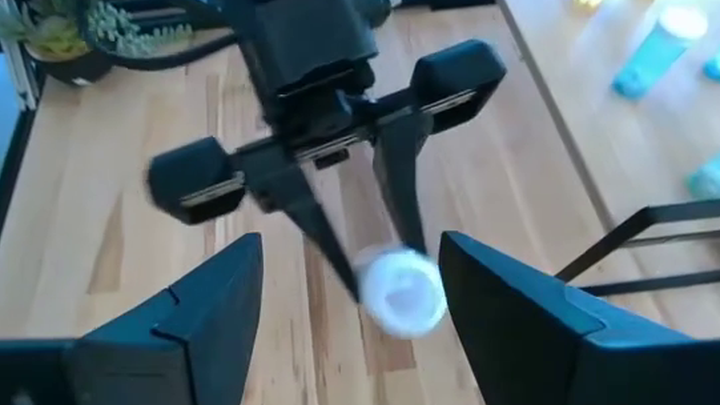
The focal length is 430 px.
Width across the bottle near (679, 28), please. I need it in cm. About 2.6 cm across.
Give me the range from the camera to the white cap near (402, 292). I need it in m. Around 0.192 m.
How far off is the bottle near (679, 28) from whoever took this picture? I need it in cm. I'd estimate 26.7 cm.
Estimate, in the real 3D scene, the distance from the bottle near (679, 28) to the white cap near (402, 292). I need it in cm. About 24.9 cm, straight-line.
